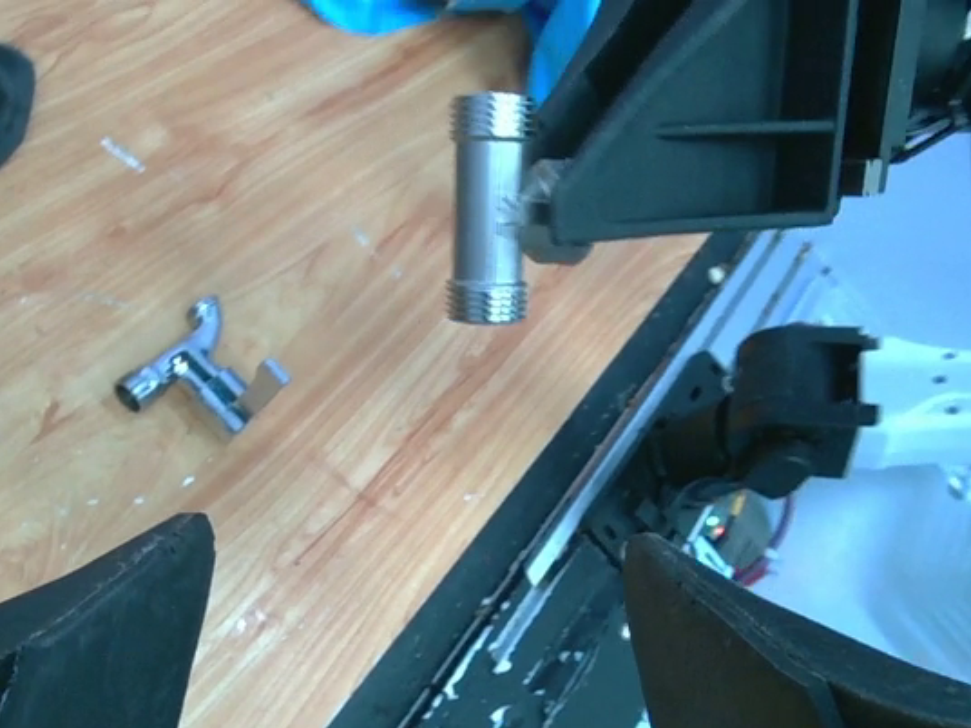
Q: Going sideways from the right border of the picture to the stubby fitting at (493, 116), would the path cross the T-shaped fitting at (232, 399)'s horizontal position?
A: No.
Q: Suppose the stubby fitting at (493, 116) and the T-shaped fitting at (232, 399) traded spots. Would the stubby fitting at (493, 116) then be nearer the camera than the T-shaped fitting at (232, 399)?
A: No.
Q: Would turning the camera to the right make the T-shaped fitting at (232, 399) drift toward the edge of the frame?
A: Yes.
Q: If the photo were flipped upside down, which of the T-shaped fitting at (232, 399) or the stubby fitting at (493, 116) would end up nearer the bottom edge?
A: The stubby fitting.
